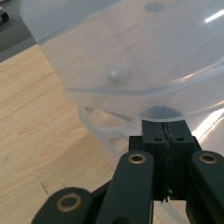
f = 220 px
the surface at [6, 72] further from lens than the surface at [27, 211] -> yes
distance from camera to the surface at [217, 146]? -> 27.5 cm
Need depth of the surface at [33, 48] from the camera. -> 46.0 cm
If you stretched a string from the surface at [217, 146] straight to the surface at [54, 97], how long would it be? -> 26.4 cm
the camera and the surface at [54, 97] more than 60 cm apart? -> no
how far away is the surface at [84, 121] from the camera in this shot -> 32.7 cm
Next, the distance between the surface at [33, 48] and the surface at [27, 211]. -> 31.9 cm
